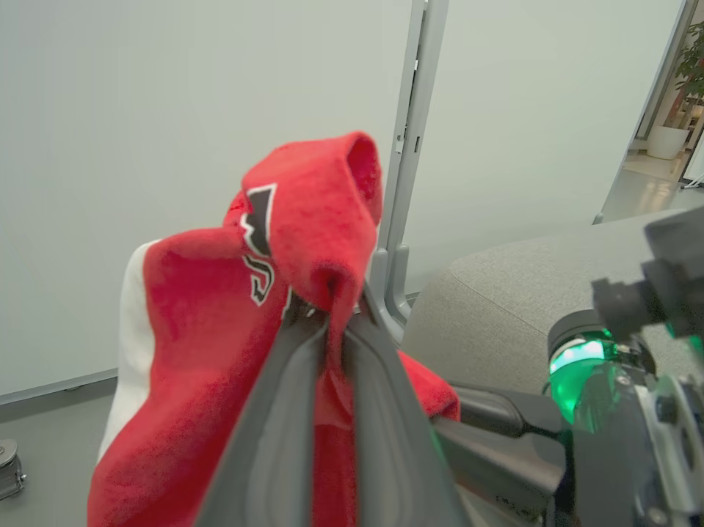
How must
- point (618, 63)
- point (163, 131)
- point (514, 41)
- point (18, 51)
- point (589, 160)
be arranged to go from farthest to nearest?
point (589, 160)
point (618, 63)
point (514, 41)
point (163, 131)
point (18, 51)

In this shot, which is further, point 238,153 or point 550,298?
point 238,153

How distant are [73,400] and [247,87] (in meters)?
0.668

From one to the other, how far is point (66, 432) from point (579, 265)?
915 mm

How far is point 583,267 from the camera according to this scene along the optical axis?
58.1 centimetres

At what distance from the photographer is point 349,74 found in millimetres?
629

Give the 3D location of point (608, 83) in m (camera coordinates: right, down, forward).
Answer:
(0.759, -0.534, 1.069)

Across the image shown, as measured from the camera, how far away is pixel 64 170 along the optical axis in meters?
0.460

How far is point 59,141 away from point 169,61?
0.186 meters

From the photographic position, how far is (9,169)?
42.4 centimetres

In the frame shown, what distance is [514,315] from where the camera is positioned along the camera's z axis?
511 mm

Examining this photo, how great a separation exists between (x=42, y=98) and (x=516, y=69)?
3.042ft

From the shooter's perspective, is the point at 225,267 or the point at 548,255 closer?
the point at 225,267

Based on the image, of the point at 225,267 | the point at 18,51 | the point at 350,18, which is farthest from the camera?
the point at 350,18

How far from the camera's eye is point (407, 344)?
2.172 ft

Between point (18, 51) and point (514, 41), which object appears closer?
point (18, 51)

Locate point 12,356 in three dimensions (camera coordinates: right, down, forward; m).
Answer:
(-0.548, 0.153, 0.527)

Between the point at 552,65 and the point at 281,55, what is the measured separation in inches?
28.64

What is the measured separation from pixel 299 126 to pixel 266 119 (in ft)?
0.208

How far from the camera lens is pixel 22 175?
435mm

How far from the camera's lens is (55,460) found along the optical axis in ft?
1.784

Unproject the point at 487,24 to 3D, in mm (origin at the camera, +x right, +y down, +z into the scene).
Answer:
(285, -500, 741)

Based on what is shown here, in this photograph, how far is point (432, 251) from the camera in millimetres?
979
